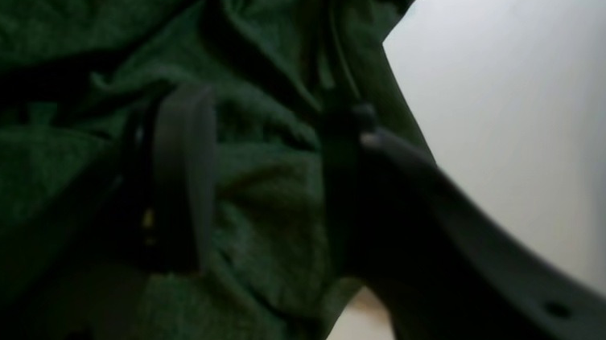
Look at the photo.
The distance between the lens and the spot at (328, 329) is 0.196m.
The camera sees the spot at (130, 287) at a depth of 0.090m.
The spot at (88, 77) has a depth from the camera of 0.177m.
